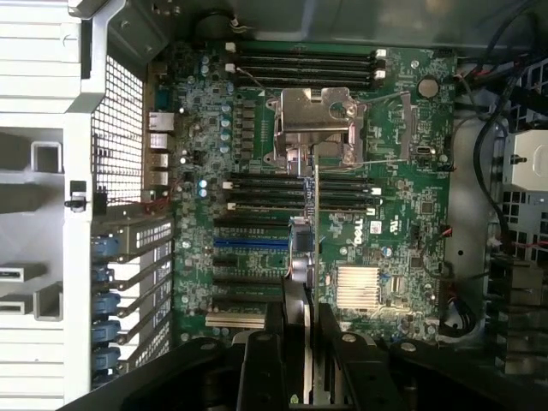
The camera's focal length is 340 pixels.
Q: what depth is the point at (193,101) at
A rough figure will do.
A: The camera is 14 inches from the point at (193,101).
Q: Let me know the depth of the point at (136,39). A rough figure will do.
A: Somewhere near 10 inches.
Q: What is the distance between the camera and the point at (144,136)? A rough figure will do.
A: 12 inches or so.
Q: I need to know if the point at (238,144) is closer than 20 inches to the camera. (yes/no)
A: Yes
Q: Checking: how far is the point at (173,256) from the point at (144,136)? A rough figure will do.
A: They're about 5 inches apart.
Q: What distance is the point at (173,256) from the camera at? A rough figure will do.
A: It's roughly 14 inches from the lens.
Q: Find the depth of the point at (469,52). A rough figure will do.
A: The depth is 13 inches.
